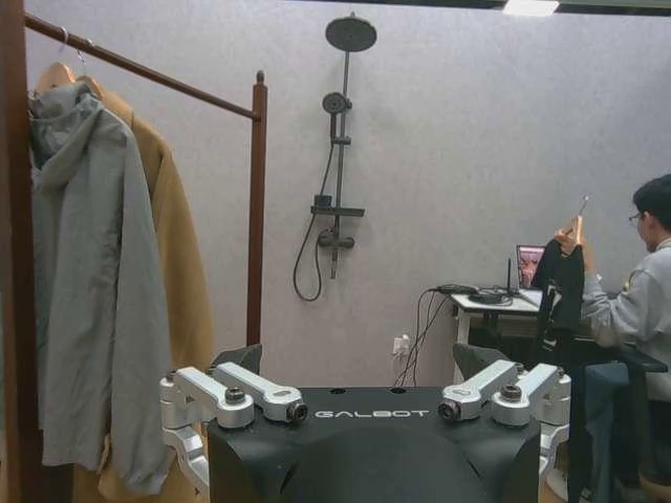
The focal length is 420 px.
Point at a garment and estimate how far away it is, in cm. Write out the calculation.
Pixel: (101, 309)
Edge pixels: (91, 95), (108, 430)
Apparent span = √((108 − 91)² + (430 − 95)²) = 335 px
Physical span ≈ 60.9 cm
Depth = focal length × physical span / apparent span = 420 × 60.9 / 335 = 76.4 cm
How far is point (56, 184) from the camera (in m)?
0.737
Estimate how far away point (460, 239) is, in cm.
226.6
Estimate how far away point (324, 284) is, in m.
2.312
